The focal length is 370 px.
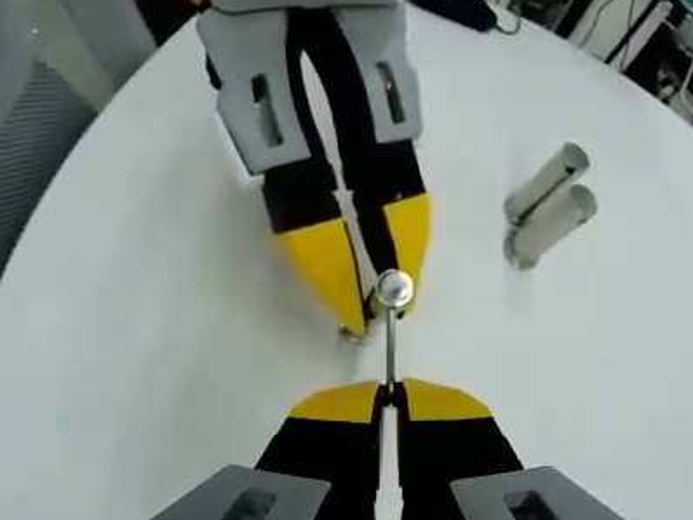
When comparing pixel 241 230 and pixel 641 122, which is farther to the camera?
pixel 641 122

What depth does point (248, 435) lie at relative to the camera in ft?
0.489

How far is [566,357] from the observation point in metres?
0.189

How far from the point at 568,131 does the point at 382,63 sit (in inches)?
9.57

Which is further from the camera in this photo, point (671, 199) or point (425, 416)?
point (671, 199)

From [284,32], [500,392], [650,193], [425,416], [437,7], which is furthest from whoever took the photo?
[437,7]

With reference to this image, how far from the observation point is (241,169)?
20.1cm

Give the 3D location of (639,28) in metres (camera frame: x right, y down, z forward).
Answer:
(1.473, -1.139, 1.140)

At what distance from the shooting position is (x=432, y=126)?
24.2 centimetres

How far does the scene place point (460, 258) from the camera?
20.3 centimetres

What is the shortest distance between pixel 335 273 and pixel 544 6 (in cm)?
243.3

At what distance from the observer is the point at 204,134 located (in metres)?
0.206

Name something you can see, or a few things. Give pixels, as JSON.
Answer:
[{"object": "thin silver wire cotter pin", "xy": [387, 352]}]

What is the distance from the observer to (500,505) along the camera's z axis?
0.048 metres

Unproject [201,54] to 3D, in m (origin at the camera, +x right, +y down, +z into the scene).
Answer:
(-0.115, -0.151, 0.234)

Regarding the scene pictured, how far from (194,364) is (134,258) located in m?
0.063

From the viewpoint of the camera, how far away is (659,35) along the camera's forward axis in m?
1.224

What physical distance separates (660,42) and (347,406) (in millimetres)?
2447
